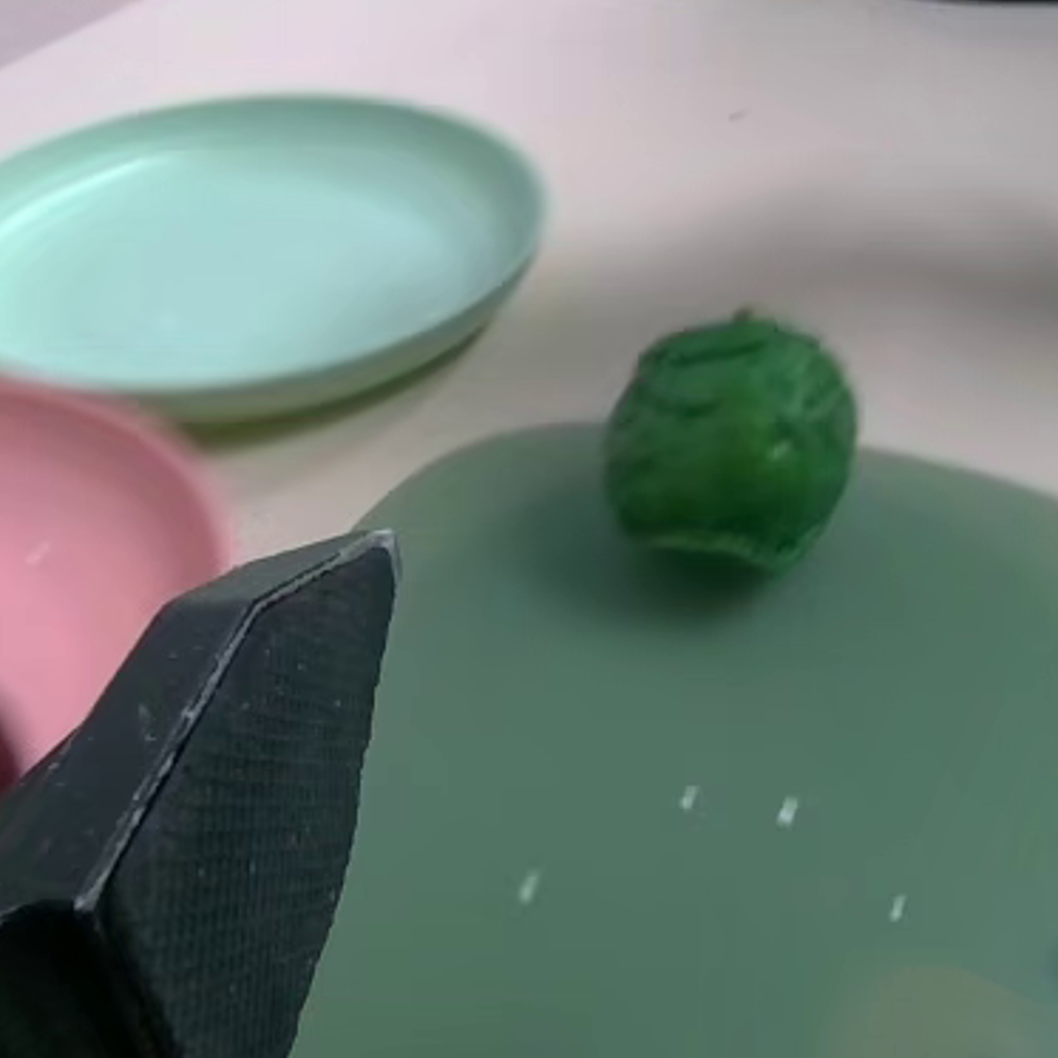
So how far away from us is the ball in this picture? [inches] 9.0
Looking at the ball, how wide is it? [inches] 2.1
